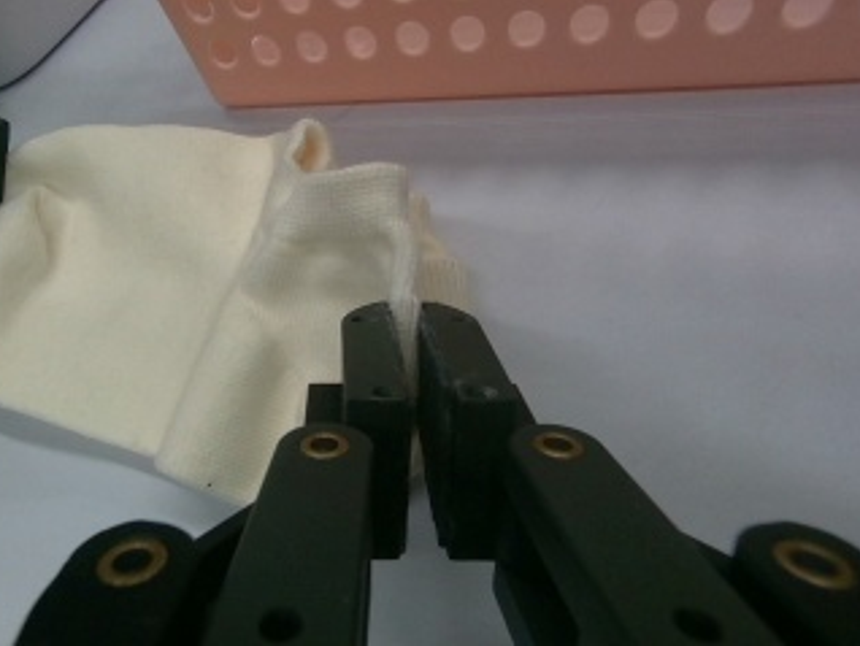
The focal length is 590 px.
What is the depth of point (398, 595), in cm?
10.5
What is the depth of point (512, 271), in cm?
13.7
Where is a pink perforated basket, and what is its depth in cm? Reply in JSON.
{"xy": [285, 50], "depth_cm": 17.1}
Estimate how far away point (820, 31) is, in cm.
13.2
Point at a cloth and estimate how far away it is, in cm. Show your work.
Pixel: (141, 293)
Edges: (131, 451), (261, 139)
Size in pixels = √((261 - 131)² + (451 - 139)²) = 338 px
True size ≈ 7.8 cm
Distance = focal length · true size / size in pixels = 590 · 7.8 / 338 = 13.6 cm
